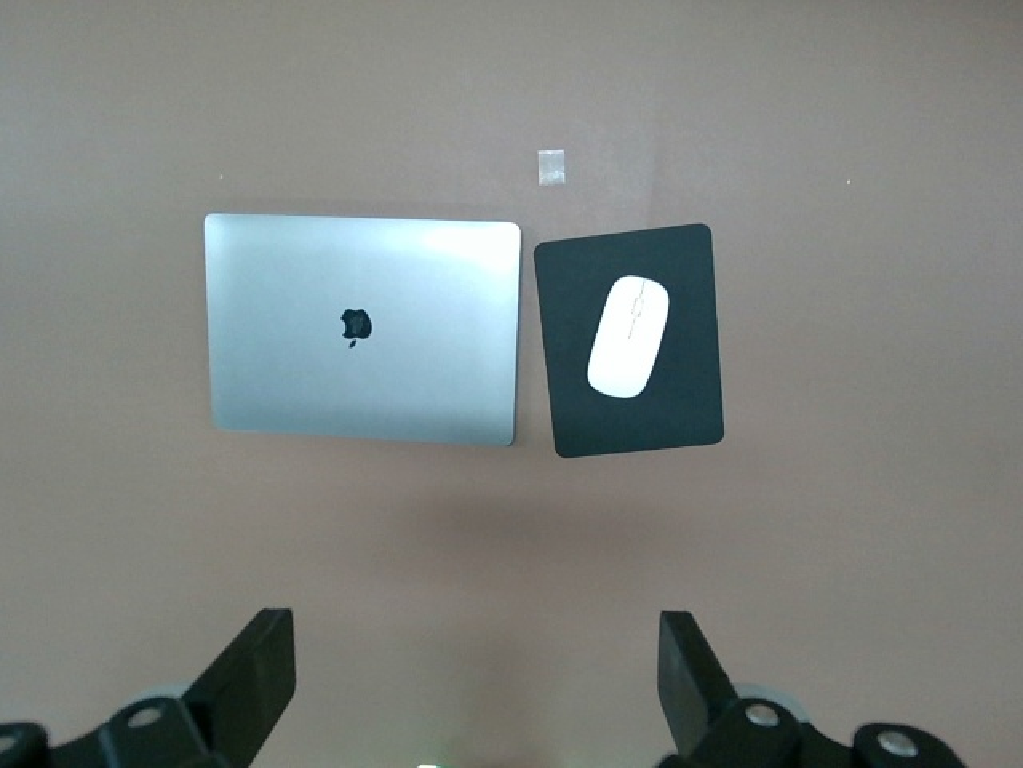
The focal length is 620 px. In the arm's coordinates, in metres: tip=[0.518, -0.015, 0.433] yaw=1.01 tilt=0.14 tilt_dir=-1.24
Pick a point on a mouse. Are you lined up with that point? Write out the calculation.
Mouse: at (630, 332)
Spot straight below the gripper: (545, 366)
Offset right in the picture ≈ 0.080 m
Offset up in the picture ≈ 0.033 m
Picture right, in the arm's axes = (cos(yaw), sin(yaw)) = (cos(1.01), sin(1.01)) = (0.532, 0.847)
Picture up, in the arm's axes = (-sin(yaw), cos(yaw)) = (-0.847, 0.532)
Move = offset right * picture right + offset up * picture up = 0.080 * (0.532, 0.847) + 0.033 * (-0.847, 0.532) = (0.015, 0.085) m
Target = tip + move = (0.518, -0.015) + (0.015, 0.085) = (0.533, 0.070) m
Distance to move = sqrt(0.015^2 + 0.085^2) = 0.086 m
Lined up (within 0.02 m)? 0.086 >= 0.02, so no
